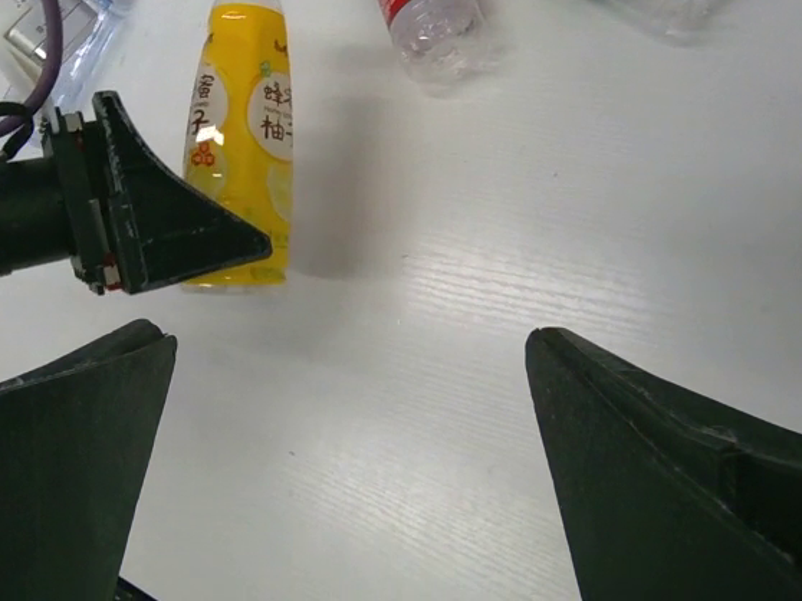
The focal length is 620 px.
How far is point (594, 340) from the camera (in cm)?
38.3
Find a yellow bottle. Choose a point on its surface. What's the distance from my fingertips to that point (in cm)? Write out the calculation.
Where the fingertips would meet: at (347, 329), depth ≈ 14.9 cm
Yellow bottle: at (242, 130), depth ≈ 35.0 cm
Forward = object depth − fingertip depth = 35.0 − 14.9 = 20.1 cm
Right of the fingertips ≈ -6.3 cm
Down from the fingertips ≈ -8.7 cm
Distance = √(forward² + right² + down²) = √(20.1² + (-6.3)² + (-8.7)²) = 22.8 cm
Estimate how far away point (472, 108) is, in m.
0.45
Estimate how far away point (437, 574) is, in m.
0.39
